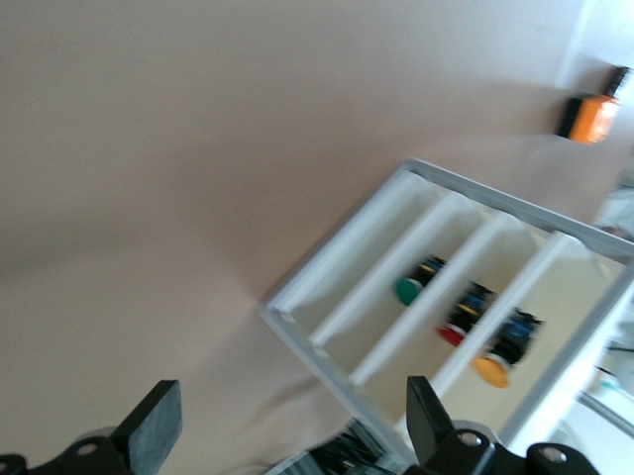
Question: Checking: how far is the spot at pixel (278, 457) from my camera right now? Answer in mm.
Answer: The distance between the lens and the spot at pixel (278, 457) is 730 mm.

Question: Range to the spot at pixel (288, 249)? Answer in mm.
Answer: The spot at pixel (288, 249) lies at roughly 474 mm from the camera.

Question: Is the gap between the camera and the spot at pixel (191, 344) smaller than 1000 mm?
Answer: yes

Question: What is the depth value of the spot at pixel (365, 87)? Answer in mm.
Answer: The spot at pixel (365, 87) sits 426 mm from the camera.

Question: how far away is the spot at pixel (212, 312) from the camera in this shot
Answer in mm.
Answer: The distance between the lens and the spot at pixel (212, 312) is 446 mm.

